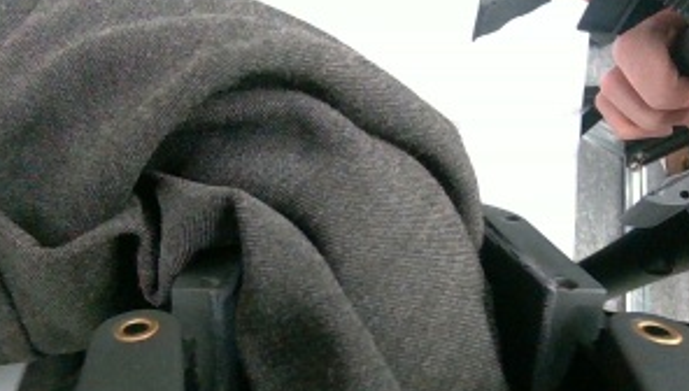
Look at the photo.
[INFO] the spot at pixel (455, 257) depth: 7.9 centimetres
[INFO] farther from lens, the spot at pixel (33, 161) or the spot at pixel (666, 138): The spot at pixel (666, 138)
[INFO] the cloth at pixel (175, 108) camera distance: 8.4 centimetres
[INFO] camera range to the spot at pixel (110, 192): 8.9 centimetres
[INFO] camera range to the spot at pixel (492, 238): 9.0 centimetres
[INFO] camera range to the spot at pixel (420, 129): 8.4 centimetres
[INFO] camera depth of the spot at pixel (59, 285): 9.2 centimetres
